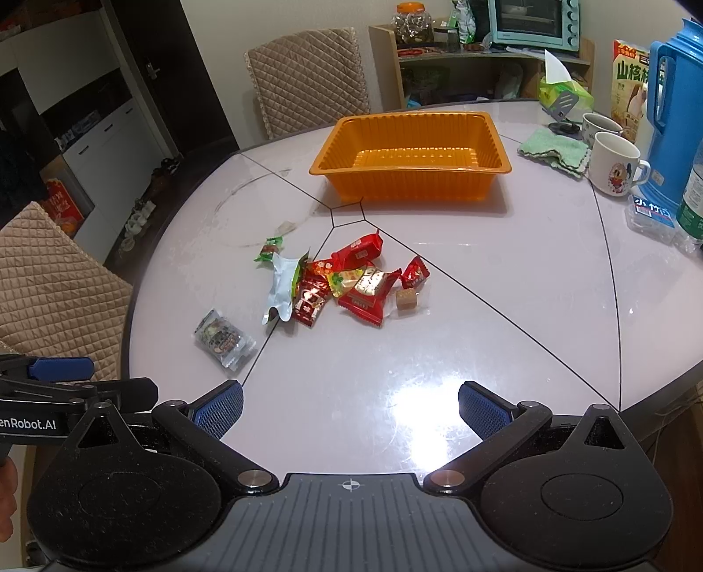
the point at (432, 360) observed depth (mm)	308
range to the point at (128, 94) (mm)	2159
camera distance difference the point at (168, 132) vs the point at (578, 168) (mm)	2260
depth to the point at (202, 262) (mm)	478
the point at (86, 237) distance from viewpoint (mm)	1691
viewer distance to the point at (524, 60) (mm)	981
